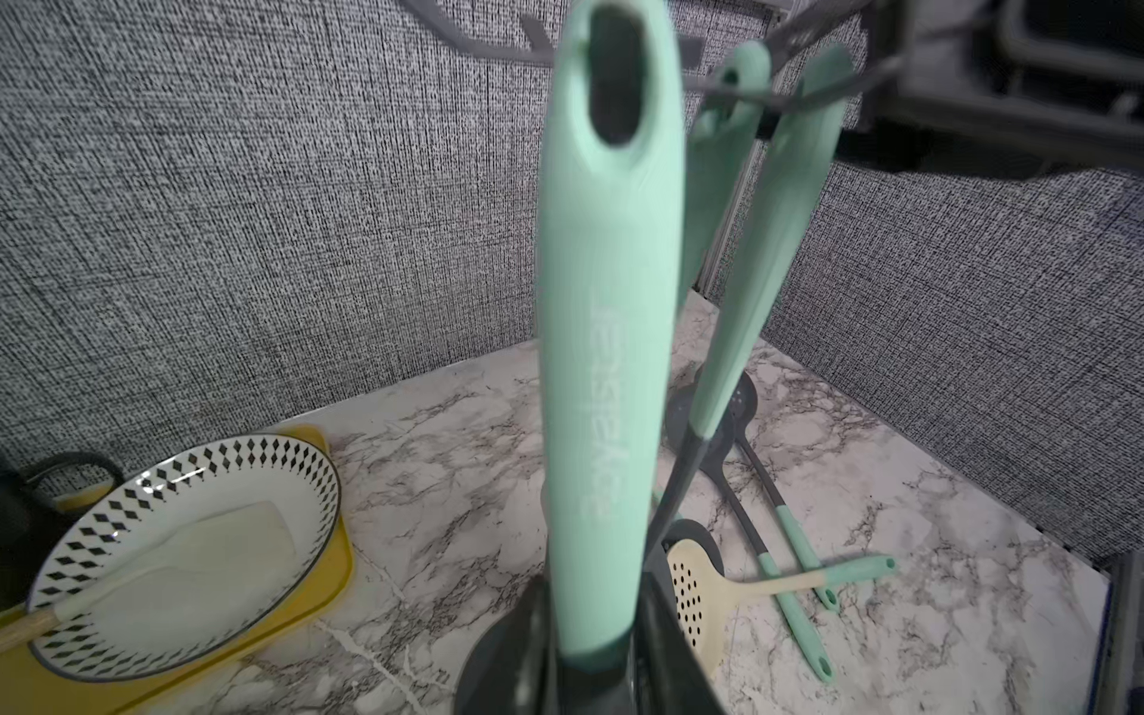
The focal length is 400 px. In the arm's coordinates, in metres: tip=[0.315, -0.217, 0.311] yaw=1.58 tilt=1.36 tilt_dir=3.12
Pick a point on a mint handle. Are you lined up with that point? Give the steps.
Mint handle: pixel (606, 371)
Spot straight below the gripper: (585, 590)
Error right in the picture ≈ -0.007 m (measured in the arm's xy plane; from this camera angle, the point appears right of the landing spot)
Error up in the picture ≈ -0.002 m
Picture right, in the arm's axes = (cos(yaw), sin(yaw)) = (cos(1.58), sin(1.58)) = (-0.009, 1.000)
Picture up, in the arm's axes = (-sin(yaw), cos(yaw)) = (-1.000, -0.009)
Move = error right × picture right + error up × picture up = -0.007 × (-0.009, 1.000) + (-0.002) × (-1.000, -0.009) = (0.002, -0.007) m
Goal = tip + move = (0.315, -0.217) + (0.002, -0.007) = (0.317, -0.224) m
Distance to move = √(0.002² + (-0.007)²) = 0.007 m
Lined up (within 0.02 m)? 0.007 < 0.02, so yes
